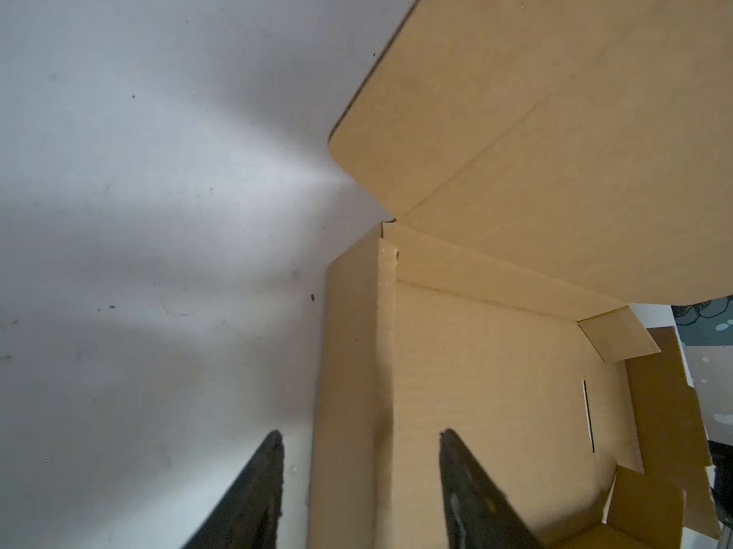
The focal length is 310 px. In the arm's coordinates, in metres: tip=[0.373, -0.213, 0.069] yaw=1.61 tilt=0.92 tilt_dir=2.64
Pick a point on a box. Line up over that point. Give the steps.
Box: at (494, 379)
Going straight down, the gripper lands at: (287, 420)
Offset right in the picture: about 0.149 m
Offset up in the picture: about 0.012 m
Picture right, in the arm's axes = (cos(yaw), sin(yaw)) = (cos(1.61), sin(1.61)) = (-0.039, 0.999)
Picture up, in the arm's axes = (-sin(yaw), cos(yaw)) = (-0.999, -0.039)
Move = offset right * picture right + offset up * picture up = 0.149 * (-0.039, 0.999) + 0.012 * (-0.999, -0.039) = (-0.018, 0.148) m
Target = tip + move = (0.373, -0.213) + (-0.018, 0.148) = (0.355, -0.065) m
Length of the move = sqrt((-0.018)^2 + 0.148^2) = 0.149 m
Lined up to begin with (within 0.02 m)? 0.149 >= 0.02, so no
